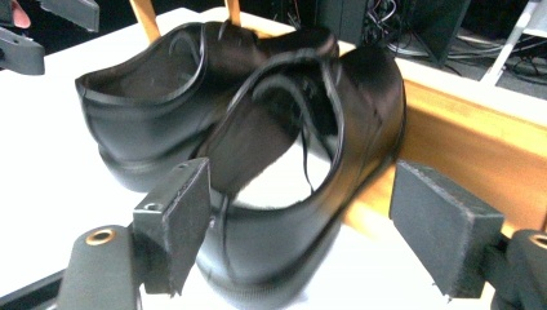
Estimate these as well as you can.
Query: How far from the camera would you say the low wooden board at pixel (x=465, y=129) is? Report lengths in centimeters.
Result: 27.3 cm.
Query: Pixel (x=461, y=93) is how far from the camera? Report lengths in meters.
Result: 0.312 m.
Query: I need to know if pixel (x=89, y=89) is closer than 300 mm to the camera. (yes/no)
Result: Yes.
